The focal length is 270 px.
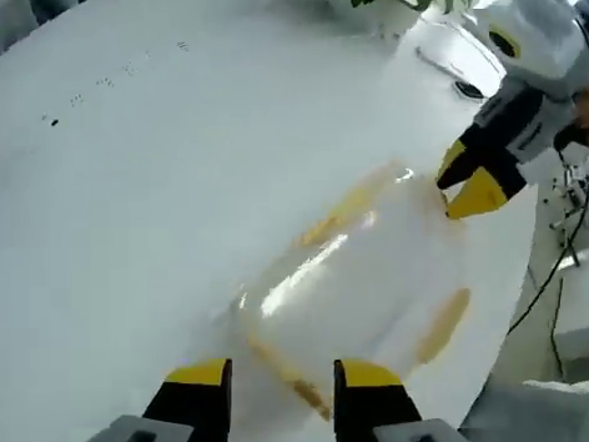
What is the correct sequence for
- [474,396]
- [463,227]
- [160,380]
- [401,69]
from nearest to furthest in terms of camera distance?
[160,380] < [474,396] < [463,227] < [401,69]

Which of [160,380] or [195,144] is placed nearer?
[160,380]

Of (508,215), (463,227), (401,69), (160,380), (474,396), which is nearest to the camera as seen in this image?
(160,380)

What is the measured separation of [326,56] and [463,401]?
0.509 meters

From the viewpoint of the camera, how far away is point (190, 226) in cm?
21.3

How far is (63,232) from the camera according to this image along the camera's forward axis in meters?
0.179

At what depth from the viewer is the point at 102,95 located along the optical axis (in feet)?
0.811

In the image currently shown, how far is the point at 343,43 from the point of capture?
1.313 feet

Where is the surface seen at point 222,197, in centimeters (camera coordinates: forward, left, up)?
(22.9, 6.4, 2.1)

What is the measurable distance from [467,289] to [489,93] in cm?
64.7

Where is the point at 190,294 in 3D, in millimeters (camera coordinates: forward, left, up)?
(192, 82, -57)

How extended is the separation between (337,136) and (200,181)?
0.525 feet

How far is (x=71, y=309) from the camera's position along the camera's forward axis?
0.518 ft

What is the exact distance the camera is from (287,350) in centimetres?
19.1

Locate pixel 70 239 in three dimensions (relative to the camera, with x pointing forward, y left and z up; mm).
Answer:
(180, 208, -13)

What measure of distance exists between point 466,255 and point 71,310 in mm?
421

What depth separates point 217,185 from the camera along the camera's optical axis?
23.3 cm

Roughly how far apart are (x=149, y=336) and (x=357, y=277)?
18.5cm

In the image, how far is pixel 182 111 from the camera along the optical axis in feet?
0.848

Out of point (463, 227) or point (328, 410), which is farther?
point (463, 227)

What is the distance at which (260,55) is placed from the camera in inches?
12.89

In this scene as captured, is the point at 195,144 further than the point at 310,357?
Yes

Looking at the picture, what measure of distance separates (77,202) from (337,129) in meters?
0.293
